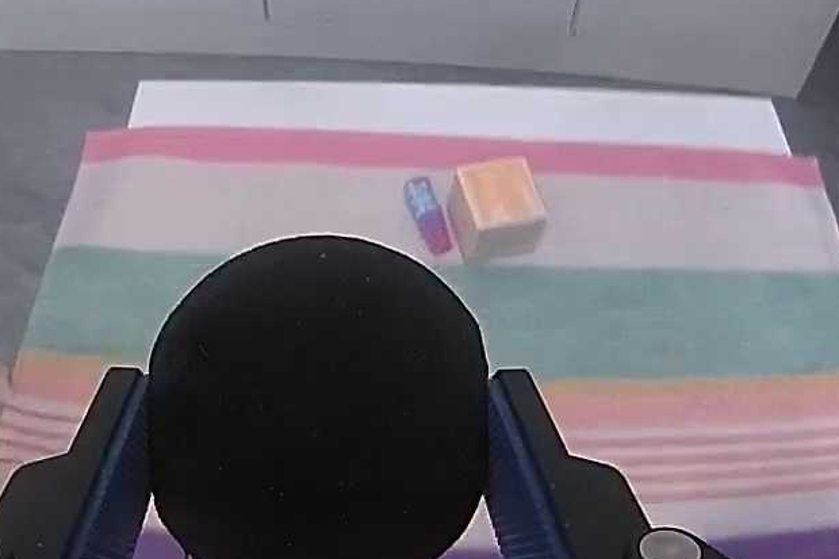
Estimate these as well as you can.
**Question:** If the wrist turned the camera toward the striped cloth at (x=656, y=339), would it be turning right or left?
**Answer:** right

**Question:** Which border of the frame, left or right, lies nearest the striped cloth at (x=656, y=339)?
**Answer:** right

